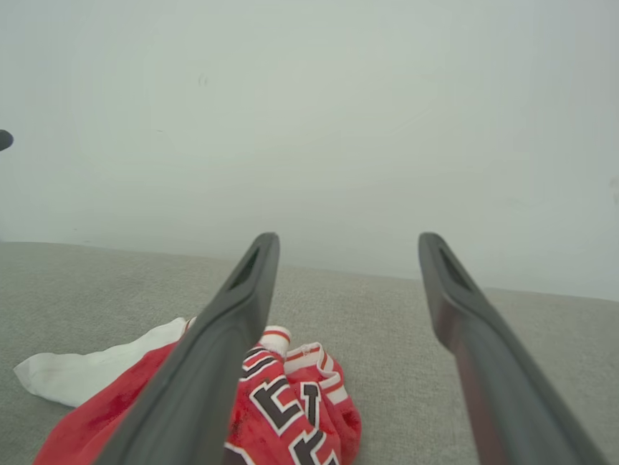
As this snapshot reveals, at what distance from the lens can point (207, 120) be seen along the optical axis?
644mm

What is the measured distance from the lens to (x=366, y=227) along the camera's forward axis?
636 mm

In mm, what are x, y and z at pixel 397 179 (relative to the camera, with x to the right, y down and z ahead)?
(152, -93, 592)

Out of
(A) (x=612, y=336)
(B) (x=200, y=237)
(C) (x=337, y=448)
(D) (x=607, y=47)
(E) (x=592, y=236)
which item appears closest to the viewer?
(C) (x=337, y=448)

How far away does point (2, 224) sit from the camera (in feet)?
2.863

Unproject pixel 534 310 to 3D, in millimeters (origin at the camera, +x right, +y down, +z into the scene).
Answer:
(264, 92, 386)

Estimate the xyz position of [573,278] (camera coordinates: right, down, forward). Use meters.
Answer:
(0.468, 0.082, 0.572)

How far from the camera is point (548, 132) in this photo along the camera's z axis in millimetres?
506

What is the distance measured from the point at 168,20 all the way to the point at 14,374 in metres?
0.560

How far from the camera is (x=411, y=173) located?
0.582m

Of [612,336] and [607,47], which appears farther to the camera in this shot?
[607,47]

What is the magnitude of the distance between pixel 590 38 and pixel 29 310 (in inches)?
31.52

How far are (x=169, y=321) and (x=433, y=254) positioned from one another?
13.46 inches

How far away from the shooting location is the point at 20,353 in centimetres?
33.6

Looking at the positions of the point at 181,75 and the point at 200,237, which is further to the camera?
the point at 200,237

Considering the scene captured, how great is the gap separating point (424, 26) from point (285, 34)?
219mm

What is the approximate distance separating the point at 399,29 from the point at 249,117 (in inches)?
11.23

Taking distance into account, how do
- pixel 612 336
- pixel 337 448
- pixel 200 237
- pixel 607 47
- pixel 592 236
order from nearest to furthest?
pixel 337 448 → pixel 612 336 → pixel 607 47 → pixel 592 236 → pixel 200 237

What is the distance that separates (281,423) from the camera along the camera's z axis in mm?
182

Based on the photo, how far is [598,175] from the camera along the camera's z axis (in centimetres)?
50.8

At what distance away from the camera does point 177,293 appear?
16.75 inches

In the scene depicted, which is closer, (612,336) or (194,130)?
(612,336)

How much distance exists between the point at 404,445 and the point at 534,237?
482mm
